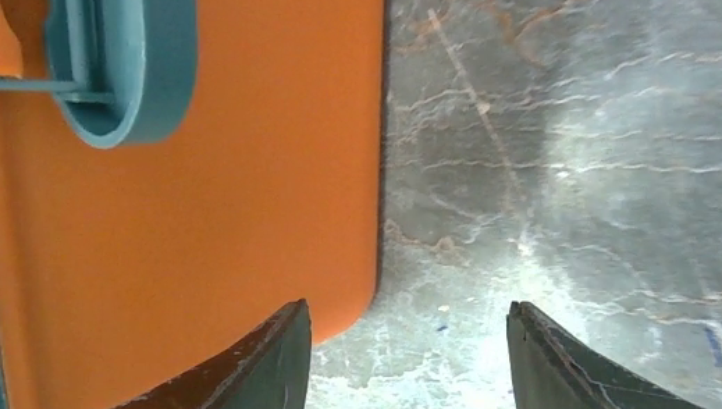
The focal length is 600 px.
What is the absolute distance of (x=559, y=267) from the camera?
17.5 centimetres

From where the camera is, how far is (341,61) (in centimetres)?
18.9

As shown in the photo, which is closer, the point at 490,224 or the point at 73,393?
the point at 73,393

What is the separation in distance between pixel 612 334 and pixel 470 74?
8.9 cm

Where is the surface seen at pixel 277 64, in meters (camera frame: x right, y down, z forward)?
(-0.022, -0.038, 0.171)

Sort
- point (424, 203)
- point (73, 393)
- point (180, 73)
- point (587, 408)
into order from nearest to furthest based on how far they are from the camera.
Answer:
1. point (587, 408)
2. point (180, 73)
3. point (73, 393)
4. point (424, 203)

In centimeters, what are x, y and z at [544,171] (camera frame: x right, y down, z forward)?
(5.4, -1.0, 17.4)

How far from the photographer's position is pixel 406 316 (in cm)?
21.5

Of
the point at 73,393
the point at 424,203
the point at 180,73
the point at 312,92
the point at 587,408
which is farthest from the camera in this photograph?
the point at 424,203

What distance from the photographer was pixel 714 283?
0.148 meters

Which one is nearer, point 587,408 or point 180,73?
point 587,408

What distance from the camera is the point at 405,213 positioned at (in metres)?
0.209

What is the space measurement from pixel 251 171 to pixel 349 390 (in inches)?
4.38

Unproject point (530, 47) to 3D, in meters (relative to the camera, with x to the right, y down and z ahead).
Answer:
(0.049, -0.045, 0.173)

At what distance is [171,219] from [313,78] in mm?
59

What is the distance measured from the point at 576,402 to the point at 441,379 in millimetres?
131

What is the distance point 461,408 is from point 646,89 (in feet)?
0.395

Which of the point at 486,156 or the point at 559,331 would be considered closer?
the point at 559,331

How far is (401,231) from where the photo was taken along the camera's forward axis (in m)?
0.212

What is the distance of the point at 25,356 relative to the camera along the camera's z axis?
0.133 metres

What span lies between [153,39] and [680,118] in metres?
0.124

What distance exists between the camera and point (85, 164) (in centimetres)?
13.6

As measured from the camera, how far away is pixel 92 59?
0.368ft
